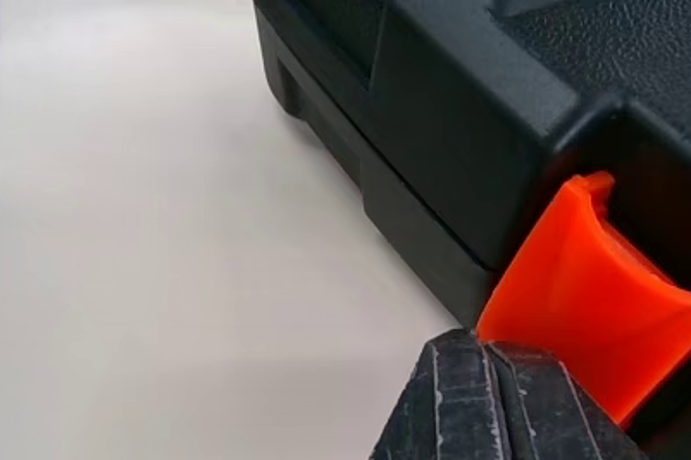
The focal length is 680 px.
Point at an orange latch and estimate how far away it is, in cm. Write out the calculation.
Pixel: (600, 309)
Edge pixels: (525, 240), (676, 371)
Size in the image = sqrt((676 - 525)^2 + (371 - 240)^2) = 200 px
Physical size ≈ 2.6 cm
Distance = focal length * physical size / size in the image = 680 * 2.6 / 200 = 8.8 cm
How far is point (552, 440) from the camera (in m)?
0.069
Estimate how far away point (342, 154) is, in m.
0.145
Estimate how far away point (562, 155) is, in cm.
8.9
